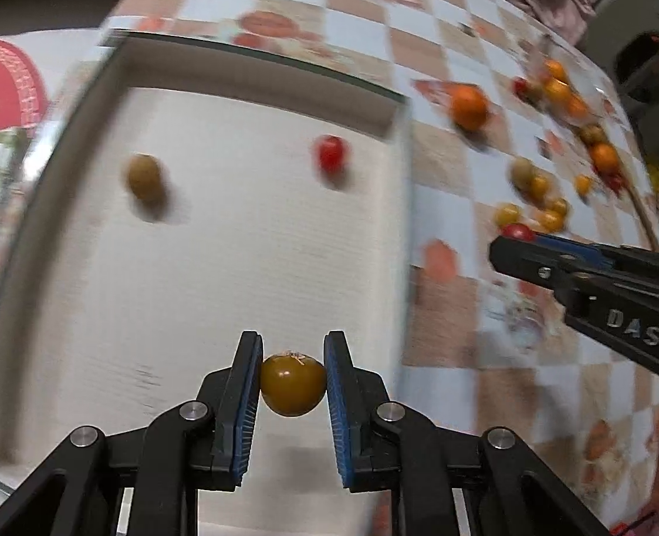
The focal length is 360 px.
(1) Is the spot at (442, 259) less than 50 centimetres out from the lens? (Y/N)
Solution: Y.
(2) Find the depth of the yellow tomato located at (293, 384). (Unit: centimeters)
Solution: Looks like 10.4 centimetres.
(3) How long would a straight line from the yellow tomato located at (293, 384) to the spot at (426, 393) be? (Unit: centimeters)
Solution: Approximately 13.7 centimetres.
